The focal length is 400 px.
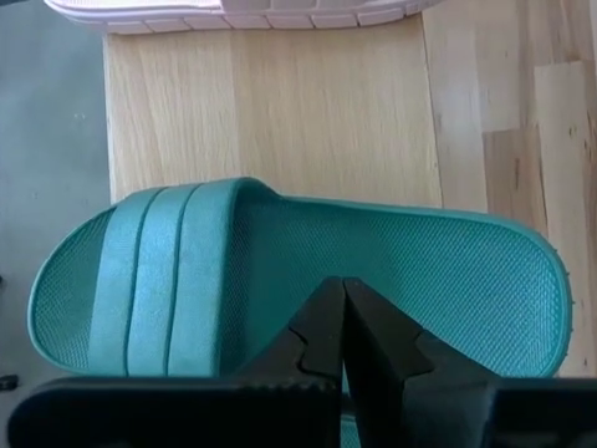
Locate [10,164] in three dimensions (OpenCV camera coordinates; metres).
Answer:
(-1.115, -0.229, 1.583)

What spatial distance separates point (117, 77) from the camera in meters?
0.25

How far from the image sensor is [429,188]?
19.3 cm

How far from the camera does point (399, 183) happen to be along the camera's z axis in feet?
0.65

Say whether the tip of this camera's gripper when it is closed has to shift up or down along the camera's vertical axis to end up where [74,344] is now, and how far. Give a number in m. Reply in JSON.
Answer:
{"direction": "down", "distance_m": 0.043}

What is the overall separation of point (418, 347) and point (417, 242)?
0.11 meters

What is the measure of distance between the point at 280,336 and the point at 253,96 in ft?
0.58

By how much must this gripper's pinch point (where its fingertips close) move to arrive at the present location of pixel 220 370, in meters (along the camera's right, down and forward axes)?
(-0.044, 0.037, 0.049)

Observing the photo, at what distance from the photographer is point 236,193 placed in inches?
6.69

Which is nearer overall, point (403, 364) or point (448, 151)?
point (403, 364)

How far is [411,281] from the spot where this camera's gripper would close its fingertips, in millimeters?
73

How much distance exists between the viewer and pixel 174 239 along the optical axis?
0.552 ft

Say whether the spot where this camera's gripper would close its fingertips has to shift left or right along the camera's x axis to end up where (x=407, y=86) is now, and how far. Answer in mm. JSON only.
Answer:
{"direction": "right", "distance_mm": 41}

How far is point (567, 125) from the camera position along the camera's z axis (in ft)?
1.02

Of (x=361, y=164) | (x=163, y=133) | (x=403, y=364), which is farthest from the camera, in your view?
(x=163, y=133)

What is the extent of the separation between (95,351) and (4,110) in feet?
6.07

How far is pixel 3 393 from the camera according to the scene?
150.3 cm

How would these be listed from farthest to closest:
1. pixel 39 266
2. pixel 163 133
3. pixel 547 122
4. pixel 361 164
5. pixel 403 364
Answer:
pixel 39 266
pixel 547 122
pixel 163 133
pixel 361 164
pixel 403 364

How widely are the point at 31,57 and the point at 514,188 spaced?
184.9 cm

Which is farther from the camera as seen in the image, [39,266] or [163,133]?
[39,266]

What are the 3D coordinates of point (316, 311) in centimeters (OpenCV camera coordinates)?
(0.4, 1.8, 8.1)

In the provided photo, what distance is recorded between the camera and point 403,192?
0.20 meters

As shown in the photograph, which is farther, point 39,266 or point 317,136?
point 39,266

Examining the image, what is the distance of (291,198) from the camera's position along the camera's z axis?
18.9 centimetres

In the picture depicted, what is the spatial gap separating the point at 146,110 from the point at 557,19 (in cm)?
32.4

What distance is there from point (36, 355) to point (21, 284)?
10.64 inches

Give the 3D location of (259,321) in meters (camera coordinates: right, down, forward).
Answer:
(-0.018, 0.045, 0.185)
